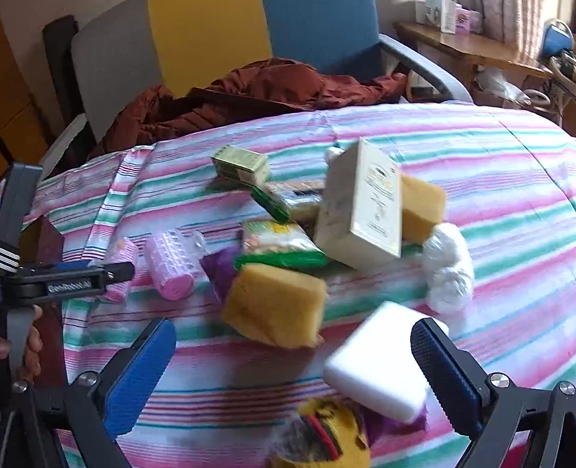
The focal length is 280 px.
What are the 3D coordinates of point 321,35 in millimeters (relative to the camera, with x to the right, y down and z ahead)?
(106, -646, 747)

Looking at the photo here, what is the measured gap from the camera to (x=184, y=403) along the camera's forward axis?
0.182m

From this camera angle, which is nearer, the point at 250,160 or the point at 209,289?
the point at 209,289

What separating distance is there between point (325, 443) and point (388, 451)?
0.224 ft

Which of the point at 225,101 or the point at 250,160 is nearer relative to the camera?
the point at 250,160

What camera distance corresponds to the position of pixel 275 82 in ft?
1.647

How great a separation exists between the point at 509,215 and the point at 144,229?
0.439 m

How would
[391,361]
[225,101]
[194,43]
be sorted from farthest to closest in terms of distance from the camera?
[194,43] → [225,101] → [391,361]

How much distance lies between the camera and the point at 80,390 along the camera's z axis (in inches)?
2.17

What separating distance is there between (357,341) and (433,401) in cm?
8.9

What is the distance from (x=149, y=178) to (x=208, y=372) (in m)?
0.297

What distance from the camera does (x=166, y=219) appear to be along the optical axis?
12.49 inches

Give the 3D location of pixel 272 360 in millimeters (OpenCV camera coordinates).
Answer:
(-12, 97, 202)

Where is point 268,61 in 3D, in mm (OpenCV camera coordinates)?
(-46, -388, 549)

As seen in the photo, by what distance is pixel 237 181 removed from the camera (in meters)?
0.342

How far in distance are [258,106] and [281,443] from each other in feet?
1.677

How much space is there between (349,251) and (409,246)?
0.260 feet

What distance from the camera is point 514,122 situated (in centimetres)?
38.1

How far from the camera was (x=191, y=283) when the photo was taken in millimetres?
241

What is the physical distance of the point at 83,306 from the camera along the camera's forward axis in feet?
0.850

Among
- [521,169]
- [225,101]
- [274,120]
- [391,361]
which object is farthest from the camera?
[225,101]

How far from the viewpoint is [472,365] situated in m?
0.069

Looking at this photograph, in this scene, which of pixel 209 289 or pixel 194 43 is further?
pixel 194 43
